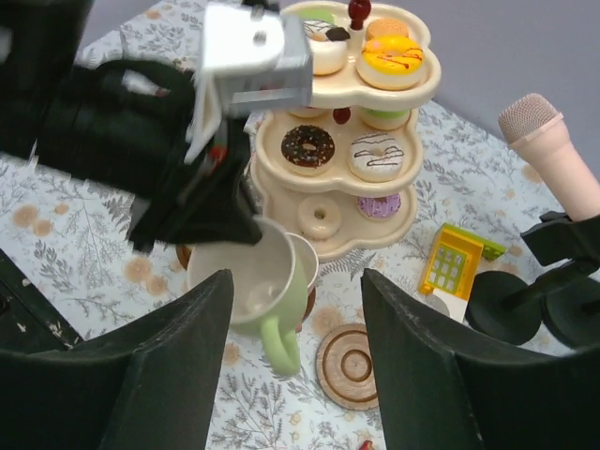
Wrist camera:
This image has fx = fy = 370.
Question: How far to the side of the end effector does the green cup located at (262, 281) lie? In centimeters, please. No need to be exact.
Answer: 3 centimeters left

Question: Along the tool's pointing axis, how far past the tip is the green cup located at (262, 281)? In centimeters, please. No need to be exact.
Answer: 9 centimeters

